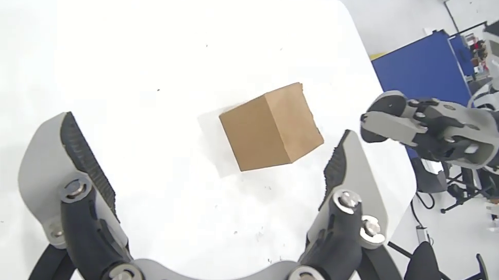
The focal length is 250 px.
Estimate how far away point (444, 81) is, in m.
1.198
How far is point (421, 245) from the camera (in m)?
1.328
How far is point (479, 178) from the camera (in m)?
2.911
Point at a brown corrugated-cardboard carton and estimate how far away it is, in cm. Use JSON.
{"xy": [273, 129], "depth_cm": 27.1}
